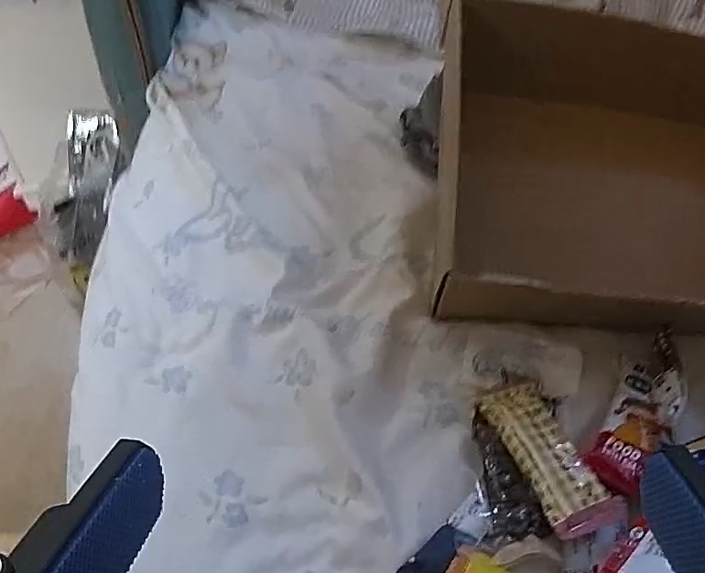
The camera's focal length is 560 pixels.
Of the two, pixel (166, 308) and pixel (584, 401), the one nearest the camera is pixel (584, 401).
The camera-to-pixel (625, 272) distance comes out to 35 centimeters.
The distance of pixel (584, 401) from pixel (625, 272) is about 10 centimeters.
